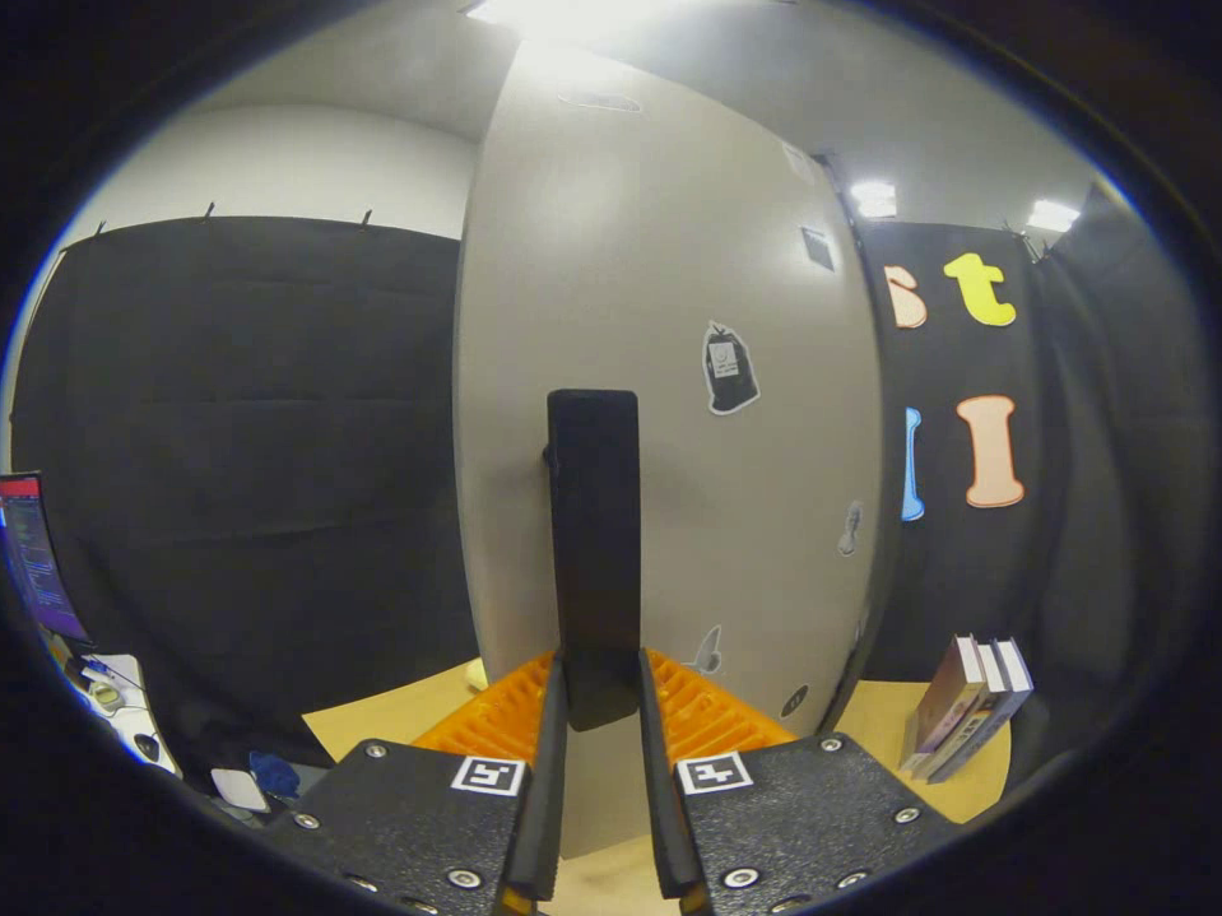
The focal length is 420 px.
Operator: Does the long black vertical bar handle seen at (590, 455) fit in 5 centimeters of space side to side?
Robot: yes
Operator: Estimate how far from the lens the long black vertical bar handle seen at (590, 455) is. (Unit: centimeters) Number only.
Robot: 13.2
